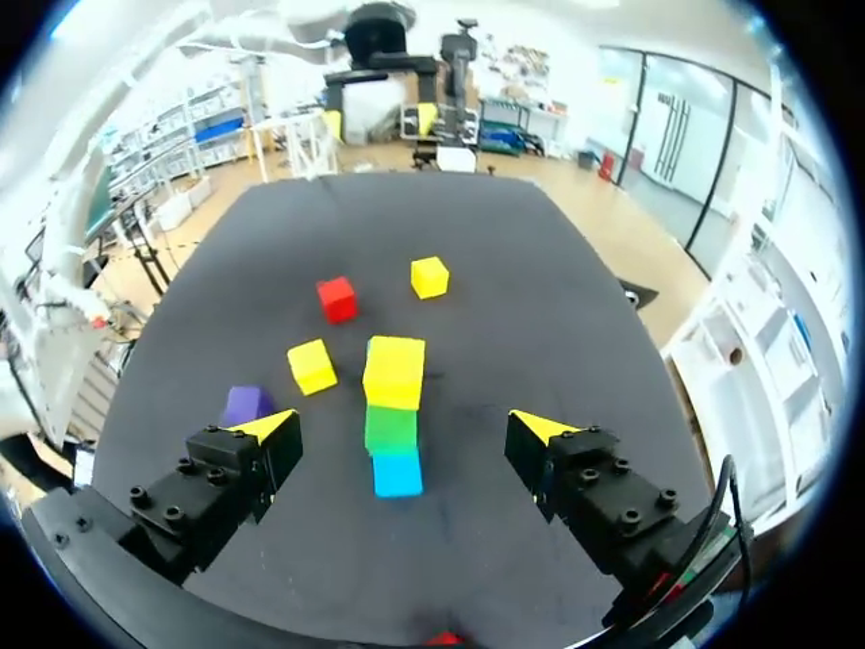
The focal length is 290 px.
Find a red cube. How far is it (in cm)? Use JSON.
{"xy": [338, 296], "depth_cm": 26.8}
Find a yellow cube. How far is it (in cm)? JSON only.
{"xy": [311, 365], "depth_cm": 21.5}
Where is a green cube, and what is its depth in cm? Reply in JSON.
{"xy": [392, 429], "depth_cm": 15.5}
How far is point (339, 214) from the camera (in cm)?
43.6
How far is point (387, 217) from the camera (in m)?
0.429
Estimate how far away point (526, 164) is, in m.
3.279
